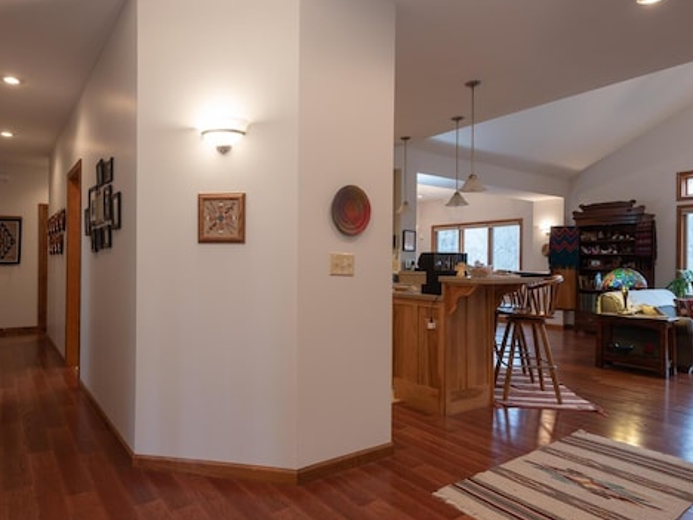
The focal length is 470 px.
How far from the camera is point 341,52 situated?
2.55 meters

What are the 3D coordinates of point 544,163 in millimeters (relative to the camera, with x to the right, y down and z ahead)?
(3408, -1677, 8544)

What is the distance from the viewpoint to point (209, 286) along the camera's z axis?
8.03 feet

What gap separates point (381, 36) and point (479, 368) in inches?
99.3

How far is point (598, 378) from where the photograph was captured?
16.3 ft

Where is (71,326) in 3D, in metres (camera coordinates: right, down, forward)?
(-2.84, 0.69, 4.61)

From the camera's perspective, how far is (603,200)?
905 centimetres

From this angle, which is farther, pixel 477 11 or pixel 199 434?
pixel 477 11

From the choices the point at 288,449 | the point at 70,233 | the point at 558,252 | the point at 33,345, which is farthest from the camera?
the point at 558,252

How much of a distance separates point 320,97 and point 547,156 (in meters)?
6.84

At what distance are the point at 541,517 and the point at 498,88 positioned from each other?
11.3 ft

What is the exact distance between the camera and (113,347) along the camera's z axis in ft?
9.76

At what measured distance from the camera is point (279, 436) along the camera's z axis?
2.39m

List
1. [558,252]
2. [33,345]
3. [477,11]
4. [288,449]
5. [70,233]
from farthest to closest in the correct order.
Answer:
[558,252] → [33,345] → [70,233] → [477,11] → [288,449]

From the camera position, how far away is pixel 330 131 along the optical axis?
2509mm

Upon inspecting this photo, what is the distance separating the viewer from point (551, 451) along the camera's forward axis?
292cm

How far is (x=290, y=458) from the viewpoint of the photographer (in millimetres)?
2376

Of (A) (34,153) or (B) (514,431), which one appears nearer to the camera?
(B) (514,431)

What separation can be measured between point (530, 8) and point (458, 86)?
1.28 meters

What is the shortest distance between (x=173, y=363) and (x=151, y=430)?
1.29ft

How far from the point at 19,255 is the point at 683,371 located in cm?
871

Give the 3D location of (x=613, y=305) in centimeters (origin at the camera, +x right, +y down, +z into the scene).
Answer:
(299, 52, 558)
